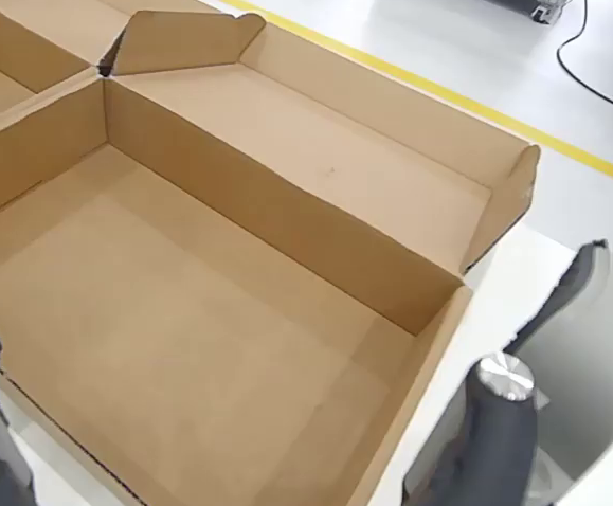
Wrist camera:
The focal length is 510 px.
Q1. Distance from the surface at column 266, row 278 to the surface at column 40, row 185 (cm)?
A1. Approximately 19.9 centimetres.

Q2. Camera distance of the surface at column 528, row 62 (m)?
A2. That's 2.152 metres.

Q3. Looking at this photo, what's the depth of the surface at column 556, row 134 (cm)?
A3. Its depth is about 180.8 centimetres.

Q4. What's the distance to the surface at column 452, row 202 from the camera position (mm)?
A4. Approximately 435 millimetres.

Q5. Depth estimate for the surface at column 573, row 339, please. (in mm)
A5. I'd say 93 millimetres.

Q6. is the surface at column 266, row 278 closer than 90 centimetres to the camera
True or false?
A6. True

